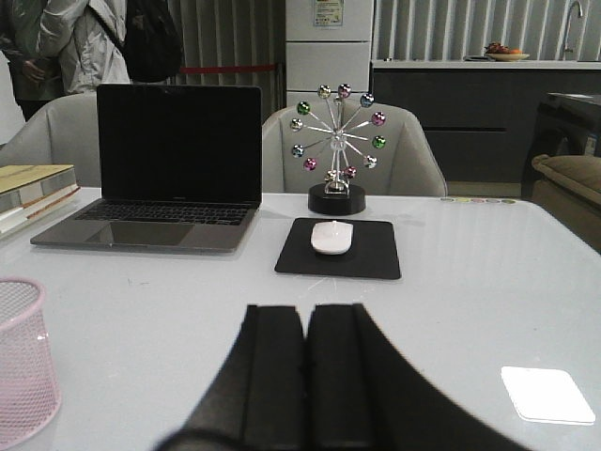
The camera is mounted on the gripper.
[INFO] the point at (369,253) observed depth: 658mm.
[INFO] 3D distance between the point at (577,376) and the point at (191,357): 349mm.
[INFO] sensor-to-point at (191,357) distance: 437mm.
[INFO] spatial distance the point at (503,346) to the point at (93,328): 414mm.
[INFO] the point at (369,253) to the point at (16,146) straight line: 979mm.
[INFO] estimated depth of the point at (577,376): 414mm.
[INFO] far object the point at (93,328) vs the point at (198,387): The point at (93,328).
